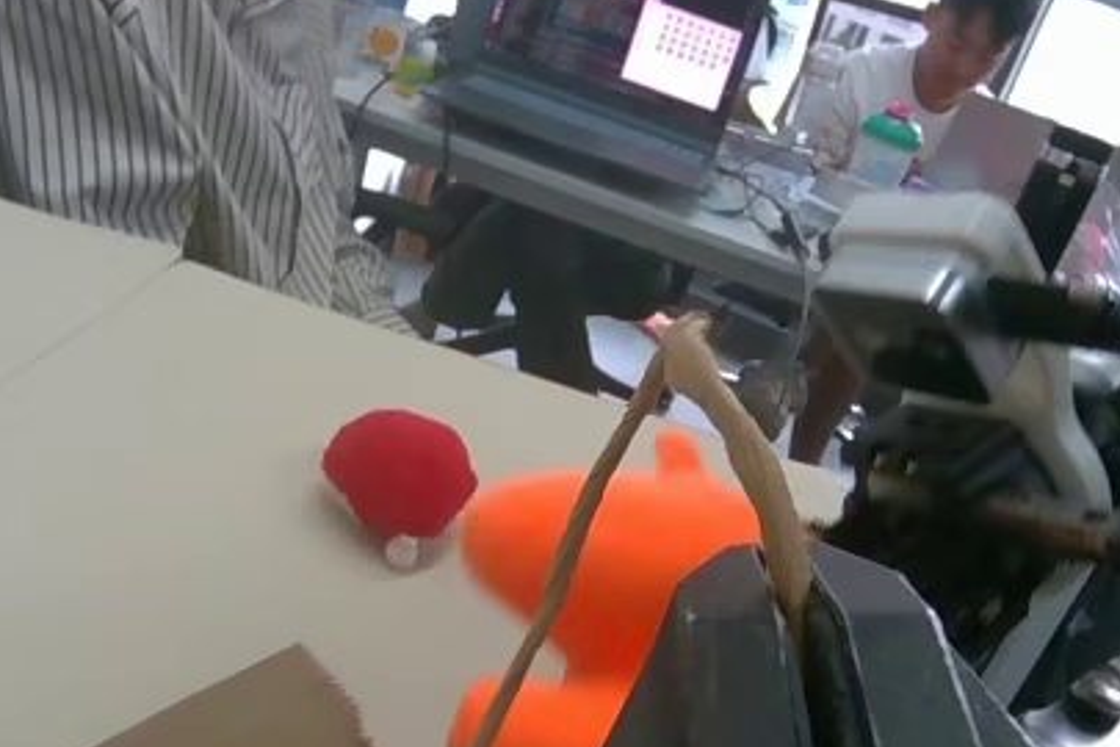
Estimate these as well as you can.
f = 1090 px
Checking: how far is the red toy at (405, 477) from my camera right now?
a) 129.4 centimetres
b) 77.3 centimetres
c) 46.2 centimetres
c) 46.2 centimetres
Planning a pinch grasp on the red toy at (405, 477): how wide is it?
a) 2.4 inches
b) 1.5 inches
a) 2.4 inches
